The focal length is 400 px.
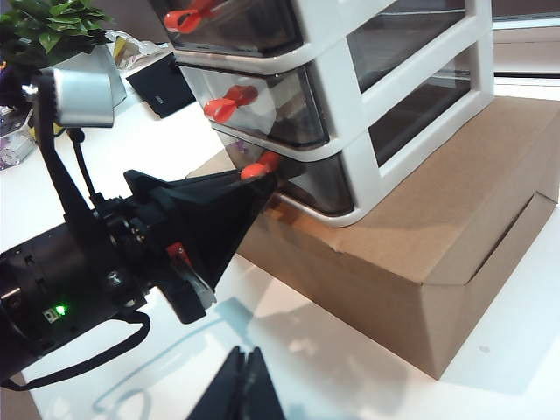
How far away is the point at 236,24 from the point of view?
0.619 ft

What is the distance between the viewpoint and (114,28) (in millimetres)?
1392

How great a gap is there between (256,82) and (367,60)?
6.2cm

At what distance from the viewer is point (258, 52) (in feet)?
0.616

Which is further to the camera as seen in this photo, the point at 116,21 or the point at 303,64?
the point at 116,21

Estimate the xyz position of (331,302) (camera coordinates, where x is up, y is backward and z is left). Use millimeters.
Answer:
(-68, -290, -34)

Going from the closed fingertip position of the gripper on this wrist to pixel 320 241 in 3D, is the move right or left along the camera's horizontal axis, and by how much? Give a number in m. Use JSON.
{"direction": "right", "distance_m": 0.030}

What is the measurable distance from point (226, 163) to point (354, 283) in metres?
0.168

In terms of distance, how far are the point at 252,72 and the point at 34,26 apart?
838 millimetres

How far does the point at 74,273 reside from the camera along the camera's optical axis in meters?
0.194

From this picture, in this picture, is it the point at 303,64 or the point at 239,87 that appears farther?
the point at 239,87

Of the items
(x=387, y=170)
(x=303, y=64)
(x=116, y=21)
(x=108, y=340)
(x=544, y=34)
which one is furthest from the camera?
(x=116, y=21)

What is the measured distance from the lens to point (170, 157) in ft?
2.059

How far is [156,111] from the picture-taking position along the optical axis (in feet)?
2.569

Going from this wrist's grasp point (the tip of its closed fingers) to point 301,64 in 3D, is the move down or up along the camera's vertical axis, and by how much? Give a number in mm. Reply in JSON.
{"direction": "up", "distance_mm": 101}

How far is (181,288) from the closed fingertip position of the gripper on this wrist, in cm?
12.9

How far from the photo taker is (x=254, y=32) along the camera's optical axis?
184 millimetres

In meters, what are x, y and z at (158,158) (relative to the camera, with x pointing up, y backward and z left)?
(0.080, -0.639, 0.202)

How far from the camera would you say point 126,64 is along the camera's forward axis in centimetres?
123.6

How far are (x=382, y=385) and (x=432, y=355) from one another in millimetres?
42

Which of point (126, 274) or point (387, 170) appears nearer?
point (126, 274)

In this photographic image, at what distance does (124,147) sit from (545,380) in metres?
0.701

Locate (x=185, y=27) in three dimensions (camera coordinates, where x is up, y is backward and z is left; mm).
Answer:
(93, -205, 51)

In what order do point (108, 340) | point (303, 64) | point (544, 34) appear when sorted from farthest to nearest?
point (544, 34), point (108, 340), point (303, 64)

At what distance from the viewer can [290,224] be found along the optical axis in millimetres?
258

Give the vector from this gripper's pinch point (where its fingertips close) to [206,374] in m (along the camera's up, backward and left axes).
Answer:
(-0.087, -0.205, 0.050)

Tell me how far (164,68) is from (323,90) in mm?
904
